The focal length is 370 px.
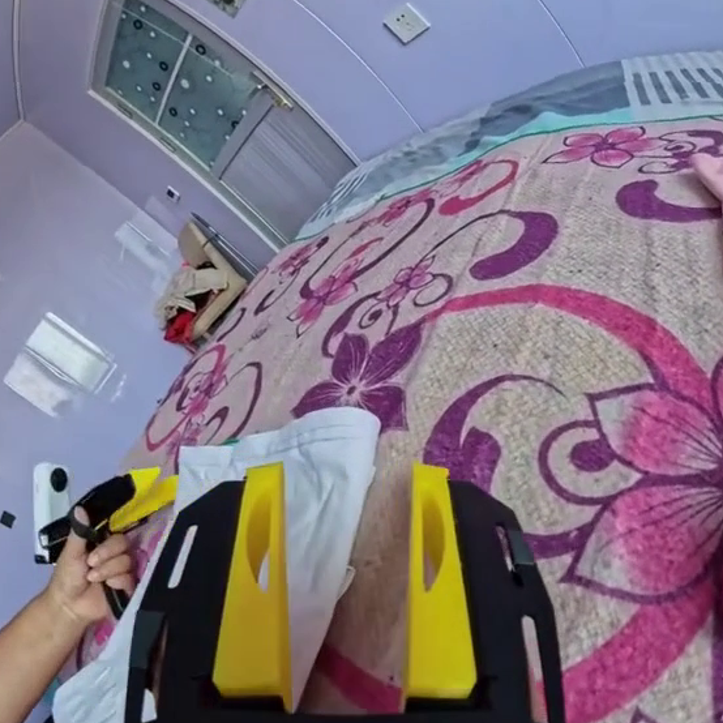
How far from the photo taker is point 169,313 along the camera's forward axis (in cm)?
204.7

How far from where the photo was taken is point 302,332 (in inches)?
18.07

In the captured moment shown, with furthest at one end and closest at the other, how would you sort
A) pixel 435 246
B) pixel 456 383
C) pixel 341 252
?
1. pixel 341 252
2. pixel 435 246
3. pixel 456 383

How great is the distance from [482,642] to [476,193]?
1.462ft

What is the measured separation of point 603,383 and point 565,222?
0.164 metres

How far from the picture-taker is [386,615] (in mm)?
142

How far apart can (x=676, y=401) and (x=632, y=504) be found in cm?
5.4

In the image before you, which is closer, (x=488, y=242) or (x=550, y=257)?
(x=550, y=257)

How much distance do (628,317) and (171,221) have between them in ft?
8.621

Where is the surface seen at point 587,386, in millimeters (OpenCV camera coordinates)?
(112, 7, 166)

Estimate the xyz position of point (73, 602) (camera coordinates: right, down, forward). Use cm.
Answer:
(-31.8, 23.4, 26.3)

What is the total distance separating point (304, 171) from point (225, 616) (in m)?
1.707

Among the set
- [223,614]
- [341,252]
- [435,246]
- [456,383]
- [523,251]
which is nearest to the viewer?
[223,614]

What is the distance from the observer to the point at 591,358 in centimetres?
17.5

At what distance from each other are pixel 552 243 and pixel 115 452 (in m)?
2.527

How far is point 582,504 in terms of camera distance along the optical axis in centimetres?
12.7

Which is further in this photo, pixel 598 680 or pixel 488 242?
pixel 488 242

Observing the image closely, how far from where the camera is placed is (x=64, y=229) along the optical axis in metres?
2.048

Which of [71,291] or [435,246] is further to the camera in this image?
[71,291]

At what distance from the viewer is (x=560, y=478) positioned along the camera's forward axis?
0.143 metres

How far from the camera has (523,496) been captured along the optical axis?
0.481ft

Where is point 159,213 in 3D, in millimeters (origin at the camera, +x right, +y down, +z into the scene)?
(-1298, -1064, 2229)

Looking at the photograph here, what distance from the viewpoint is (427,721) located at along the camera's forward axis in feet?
0.117
